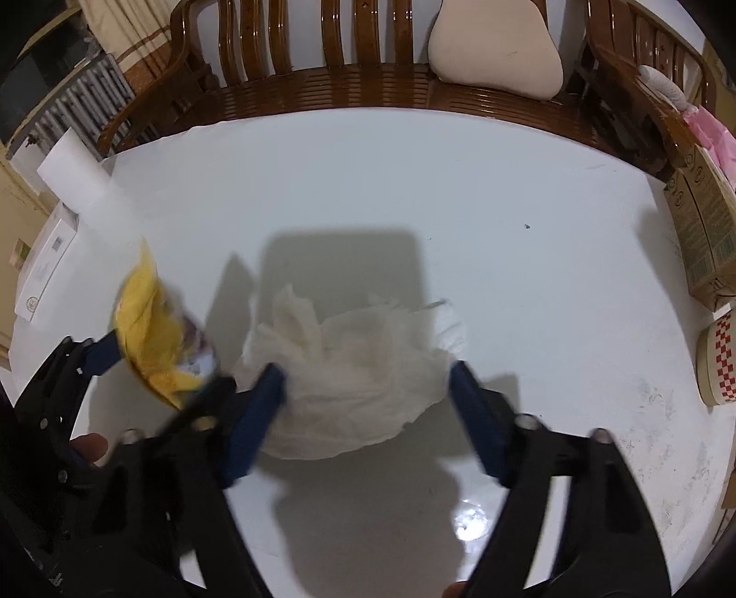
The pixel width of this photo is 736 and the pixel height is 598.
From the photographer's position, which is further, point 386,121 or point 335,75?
point 335,75

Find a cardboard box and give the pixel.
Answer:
(704, 235)

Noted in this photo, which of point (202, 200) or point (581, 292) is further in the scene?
point (202, 200)

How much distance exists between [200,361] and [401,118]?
238 millimetres

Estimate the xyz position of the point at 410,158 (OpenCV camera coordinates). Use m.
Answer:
(0.031, -0.100, 0.189)

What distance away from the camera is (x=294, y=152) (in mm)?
209

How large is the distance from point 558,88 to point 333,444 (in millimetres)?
992

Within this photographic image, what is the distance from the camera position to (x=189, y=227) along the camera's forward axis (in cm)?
19.1

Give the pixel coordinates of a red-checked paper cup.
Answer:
(718, 364)

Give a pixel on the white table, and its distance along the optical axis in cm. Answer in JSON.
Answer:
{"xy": [529, 193], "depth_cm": 16.5}

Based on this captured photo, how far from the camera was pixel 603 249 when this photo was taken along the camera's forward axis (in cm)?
14.1

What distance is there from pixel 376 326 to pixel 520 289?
0.082 meters

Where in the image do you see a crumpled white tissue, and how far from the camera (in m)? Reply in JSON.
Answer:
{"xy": [350, 368], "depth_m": 0.125}

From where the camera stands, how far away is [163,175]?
236 mm

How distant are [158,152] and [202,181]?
0.551 ft

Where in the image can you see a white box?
[44, 267]

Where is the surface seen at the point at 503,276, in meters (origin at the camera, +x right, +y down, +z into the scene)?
(0.074, -0.011, 0.143)

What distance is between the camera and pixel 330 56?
0.726m

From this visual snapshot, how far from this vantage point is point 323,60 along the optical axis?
0.779m

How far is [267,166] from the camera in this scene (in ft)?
0.679

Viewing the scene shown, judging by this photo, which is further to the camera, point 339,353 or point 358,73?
point 358,73

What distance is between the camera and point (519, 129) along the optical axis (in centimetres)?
19.7
